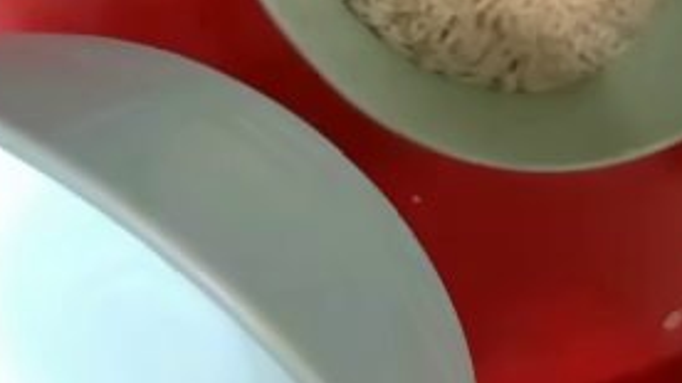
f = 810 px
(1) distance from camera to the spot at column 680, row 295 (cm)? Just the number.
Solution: 21.0
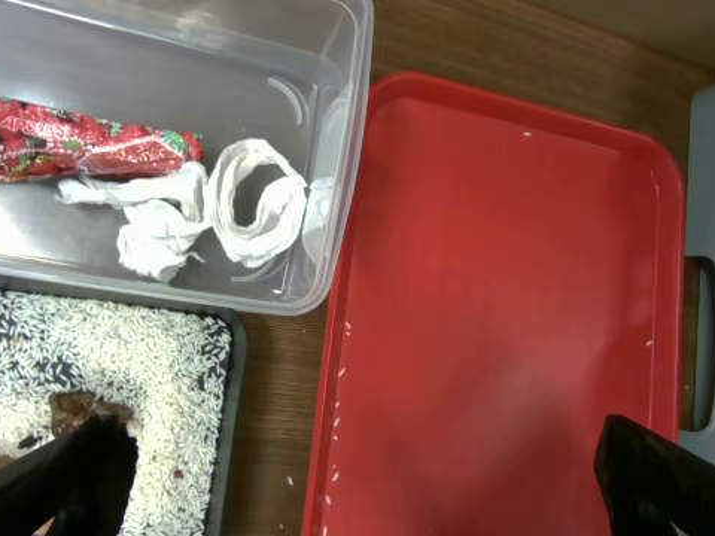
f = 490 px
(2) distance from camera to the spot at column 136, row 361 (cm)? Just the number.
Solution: 30.4
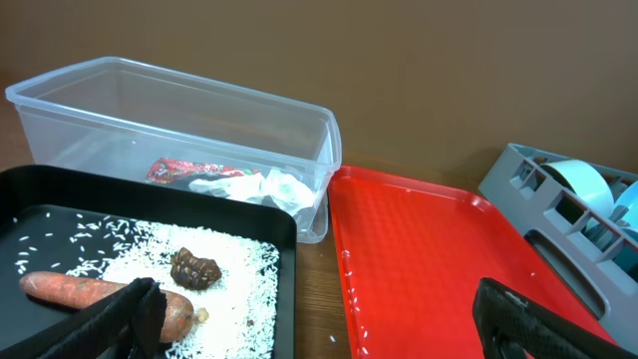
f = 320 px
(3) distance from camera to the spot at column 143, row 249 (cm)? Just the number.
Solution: 29.8
